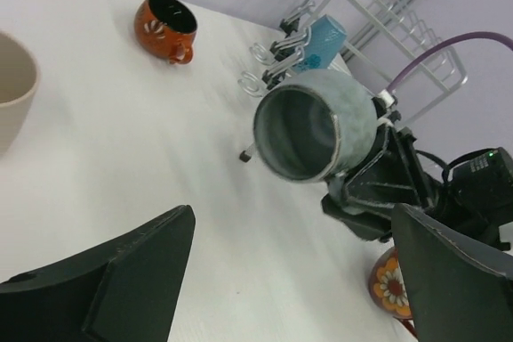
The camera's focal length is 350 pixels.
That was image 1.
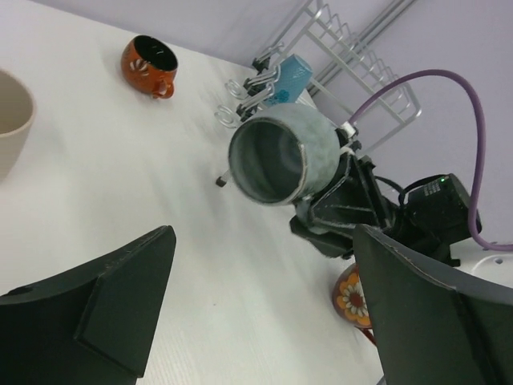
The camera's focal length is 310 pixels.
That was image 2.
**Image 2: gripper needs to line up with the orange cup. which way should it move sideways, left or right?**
Left.

